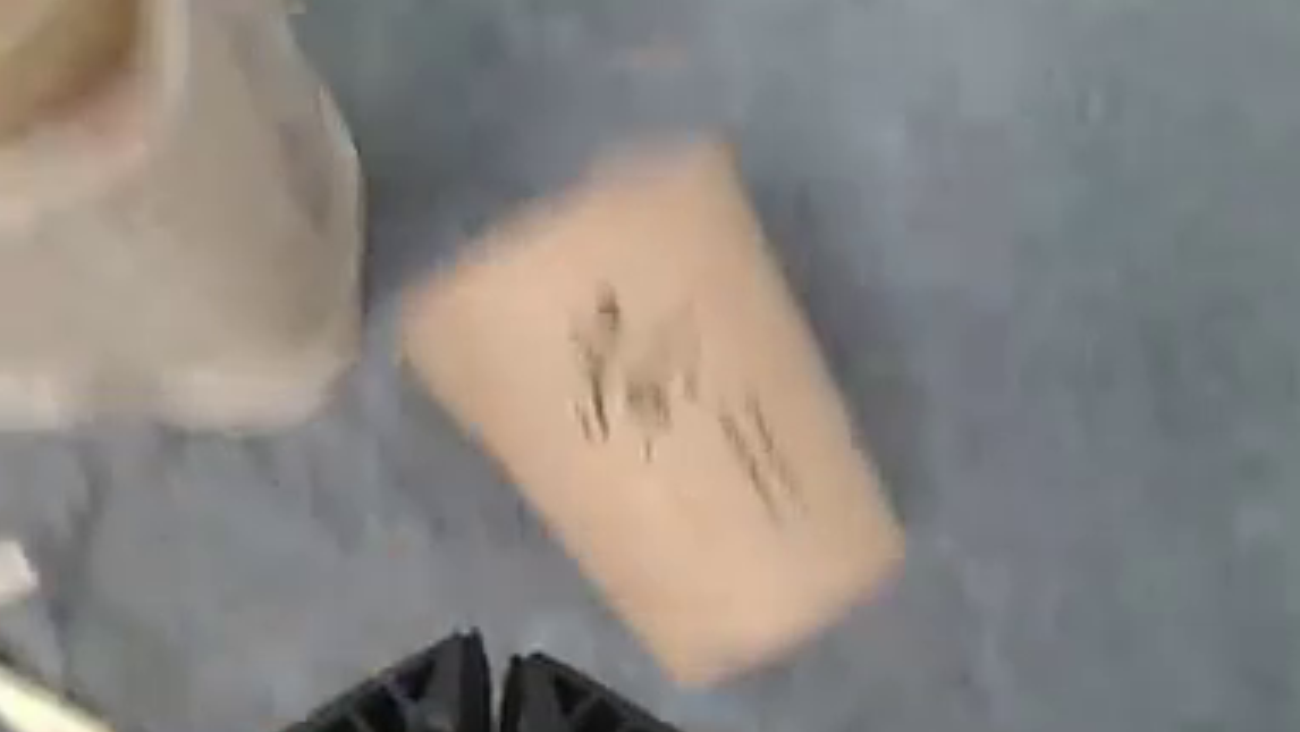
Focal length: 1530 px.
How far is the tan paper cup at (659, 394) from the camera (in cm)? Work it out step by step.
Physical span: about 8.9 cm
Edge pixels: (538, 209), (815, 630)
Span in pixels = sqrt((815 - 538)^2 + (630 - 209)^2) = 504 px
Distance = focal length * physical span / span in pixels = 1530 * 8.9 / 504 = 27.0 cm
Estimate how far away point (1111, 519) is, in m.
0.33
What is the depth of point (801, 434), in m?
0.28
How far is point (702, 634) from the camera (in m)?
0.27
